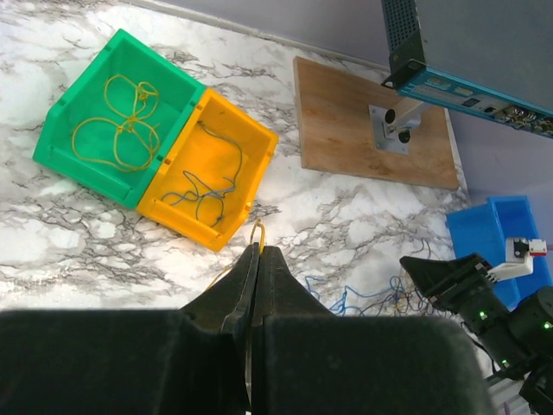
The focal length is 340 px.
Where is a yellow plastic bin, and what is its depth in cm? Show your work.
Location: (200, 194)
Opposite edges: (180, 231), (248, 116)
Span in the image = sqrt((248 - 180)**2 + (231 - 116)**2) = 134 px
Actual span ~ 18.0 cm
Distance = focal length * actual span / span in the image = 340 * 18.0 / 134 = 45.7 cm
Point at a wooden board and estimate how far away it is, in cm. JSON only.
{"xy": [333, 98], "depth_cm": 65.6}
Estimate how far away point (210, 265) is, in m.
0.47
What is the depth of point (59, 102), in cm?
35.4
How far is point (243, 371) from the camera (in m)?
0.06
